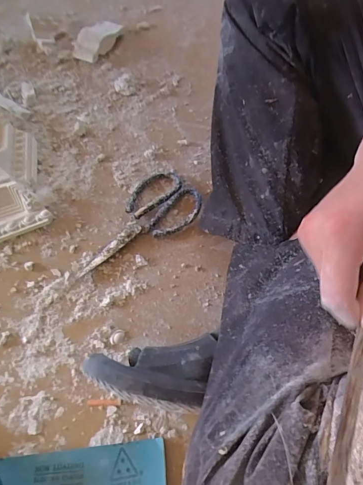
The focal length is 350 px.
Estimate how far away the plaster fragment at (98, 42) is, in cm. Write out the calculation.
Endpoints: (73, 57), (123, 26)
Real span ≈ 10.8 cm
Span in pixels = √((123 − 73)² + (57 − 26)²) = 59 px
Depth = focal length × real span / span in pixels = 350 × 10.8 / 59 = 64.1 cm
